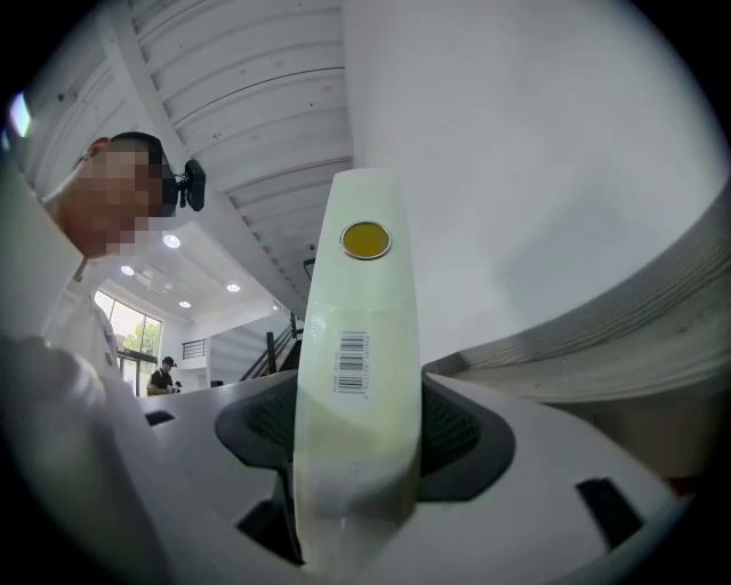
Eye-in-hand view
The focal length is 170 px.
- Find the distance between the yellow round sticker at x=366, y=240 and the camera.
- 0.10 m
- Tell me which of the barcode label at x=353, y=363 and the point at x=242, y=360 sits nearer to the lens.
- the barcode label at x=353, y=363
- What is the depth value of the point at x=208, y=291?
- 6.08 m
